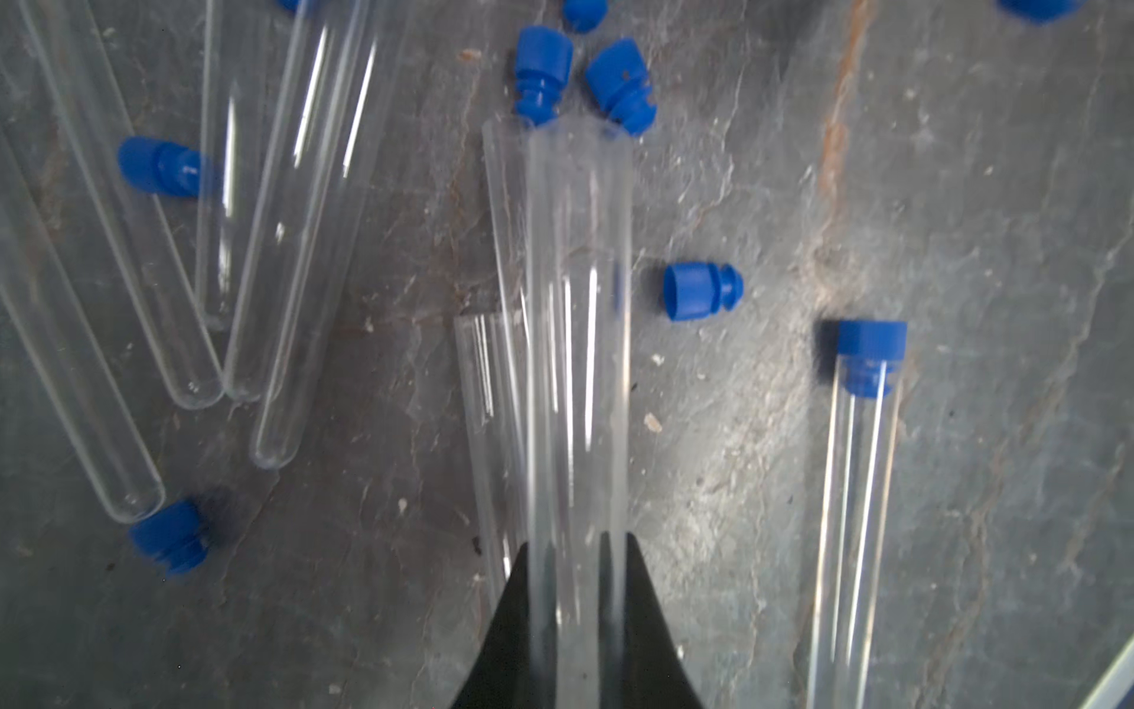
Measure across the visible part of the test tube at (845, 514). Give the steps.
Physical size ≈ 1.9 cm
Edges: (823, 512), (885, 518)
Size in the image = √((885 - 823)² + (518 - 512)²) = 62 px
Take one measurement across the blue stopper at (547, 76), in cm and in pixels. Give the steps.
Physical size ≈ 1.4 cm
Edges: (515, 72), (567, 80)
Size in the image = √((567 - 515)² + (80 - 72)²) = 53 px
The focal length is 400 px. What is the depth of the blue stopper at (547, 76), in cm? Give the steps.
Distance = focal length × physical size / size in the image = 400 × 1.4 / 53 = 10.6 cm
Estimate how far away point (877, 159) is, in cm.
11.5
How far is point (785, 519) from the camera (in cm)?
12.5
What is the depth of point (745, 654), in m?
0.129
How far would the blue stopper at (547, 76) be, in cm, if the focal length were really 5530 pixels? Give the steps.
Distance = focal length × physical size / size in the image = 5530 × 1.4 / 53 = 146.1 cm
